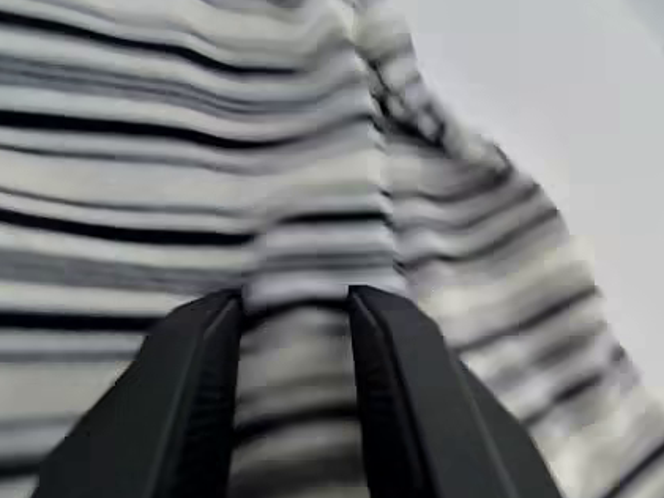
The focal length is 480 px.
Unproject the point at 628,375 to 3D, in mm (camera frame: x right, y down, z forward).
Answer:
(85, 36, 141)

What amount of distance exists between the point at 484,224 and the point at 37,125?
0.122 metres

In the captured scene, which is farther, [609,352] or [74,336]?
[609,352]

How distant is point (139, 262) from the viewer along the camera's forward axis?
0.104m

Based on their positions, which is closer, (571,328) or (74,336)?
(74,336)

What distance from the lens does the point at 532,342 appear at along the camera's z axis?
0.132m

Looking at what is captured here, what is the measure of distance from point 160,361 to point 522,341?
0.324ft

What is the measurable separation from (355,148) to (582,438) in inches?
3.82

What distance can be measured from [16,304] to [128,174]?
0.122 feet

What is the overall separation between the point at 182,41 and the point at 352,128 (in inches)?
2.14

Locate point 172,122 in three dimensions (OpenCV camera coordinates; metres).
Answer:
(-0.041, -0.033, 0.121)

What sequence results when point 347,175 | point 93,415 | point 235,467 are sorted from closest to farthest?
point 93,415 → point 235,467 → point 347,175

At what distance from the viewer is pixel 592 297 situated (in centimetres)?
14.0

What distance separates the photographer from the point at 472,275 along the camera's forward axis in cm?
13.7

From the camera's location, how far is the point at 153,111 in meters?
0.120

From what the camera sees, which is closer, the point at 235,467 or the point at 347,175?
the point at 235,467

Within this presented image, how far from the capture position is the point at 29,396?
0.093 m

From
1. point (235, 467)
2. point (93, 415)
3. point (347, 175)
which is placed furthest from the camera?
point (347, 175)

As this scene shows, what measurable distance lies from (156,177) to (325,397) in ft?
0.213

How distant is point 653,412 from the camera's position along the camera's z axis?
0.142 meters

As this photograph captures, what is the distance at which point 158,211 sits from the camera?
11.0 centimetres

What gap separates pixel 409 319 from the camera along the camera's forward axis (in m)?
0.079

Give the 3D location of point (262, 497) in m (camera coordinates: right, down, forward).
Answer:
(-0.012, 0.043, 0.084)
